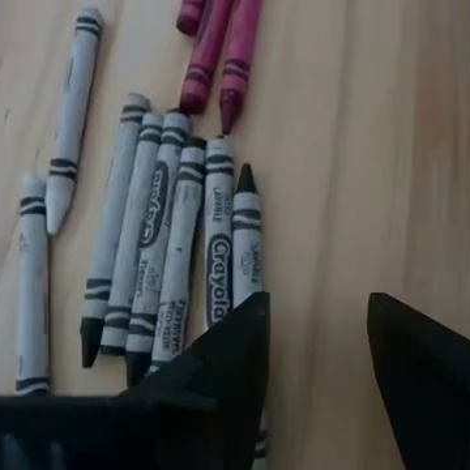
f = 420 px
Q: Would the grey crayon at pixel column 136, row 103 need to travel left to come in line with the gripper, which stays still? Write 1 for yes and 0 for no.
A: 0
Q: To reach the grey crayon at pixel column 136, row 103, does the magenta crayon at pixel column 217, row 25 need to go left or right, judging by the image?
A: left
Q: On screen, is the pink crayon at pixel column 247, row 25 positioned down or up compared with the grey crayon at pixel column 136, row 103?
A: up
Q: Looking at the picture, is the pink crayon at pixel column 247, row 25 to the right or to the left of the fingertips?
A: left
Q: Which is it in the photo: is the grey crayon at pixel column 136, row 103 up or down from the magenta crayon at pixel column 217, row 25?
A: down
